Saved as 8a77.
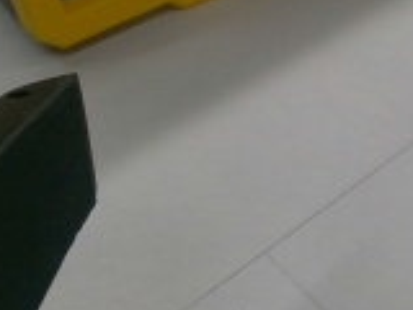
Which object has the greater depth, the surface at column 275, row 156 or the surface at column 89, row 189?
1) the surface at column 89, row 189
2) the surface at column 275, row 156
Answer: 2)
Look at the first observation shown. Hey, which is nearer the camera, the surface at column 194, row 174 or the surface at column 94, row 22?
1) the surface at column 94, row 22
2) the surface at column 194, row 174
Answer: 2)
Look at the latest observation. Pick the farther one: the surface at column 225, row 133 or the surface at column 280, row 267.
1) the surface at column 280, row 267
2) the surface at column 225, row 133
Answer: 2)
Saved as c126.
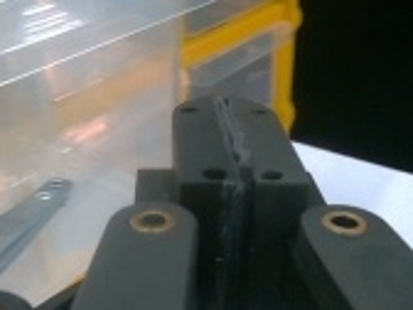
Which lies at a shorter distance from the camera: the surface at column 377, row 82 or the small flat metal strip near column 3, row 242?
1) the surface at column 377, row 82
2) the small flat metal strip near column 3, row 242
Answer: 2)
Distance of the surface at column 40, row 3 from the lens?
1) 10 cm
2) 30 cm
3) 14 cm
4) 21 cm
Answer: 1)
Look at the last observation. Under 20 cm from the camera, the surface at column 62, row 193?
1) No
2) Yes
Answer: 1)
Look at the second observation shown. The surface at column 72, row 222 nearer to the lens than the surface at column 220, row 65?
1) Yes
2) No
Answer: 1)
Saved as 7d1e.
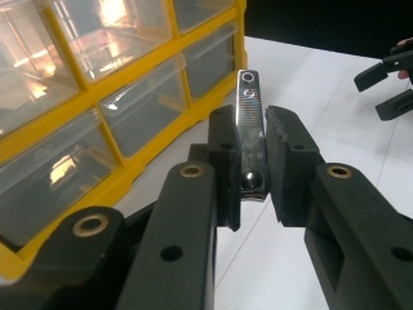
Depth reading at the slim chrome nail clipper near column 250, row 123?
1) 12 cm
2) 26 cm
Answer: 1)
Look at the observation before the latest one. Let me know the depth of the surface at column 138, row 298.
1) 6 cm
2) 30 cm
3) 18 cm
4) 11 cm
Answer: 1)
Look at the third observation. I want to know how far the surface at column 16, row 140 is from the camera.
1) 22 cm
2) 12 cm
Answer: 1)
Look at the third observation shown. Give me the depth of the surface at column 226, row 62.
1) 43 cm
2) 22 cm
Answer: 1)
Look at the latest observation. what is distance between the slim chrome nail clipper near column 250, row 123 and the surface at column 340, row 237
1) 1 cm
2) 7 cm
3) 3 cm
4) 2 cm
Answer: 2)
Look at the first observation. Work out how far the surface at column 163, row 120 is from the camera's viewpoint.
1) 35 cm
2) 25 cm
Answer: 2)
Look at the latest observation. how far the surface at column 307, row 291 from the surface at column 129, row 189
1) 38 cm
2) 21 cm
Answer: 2)
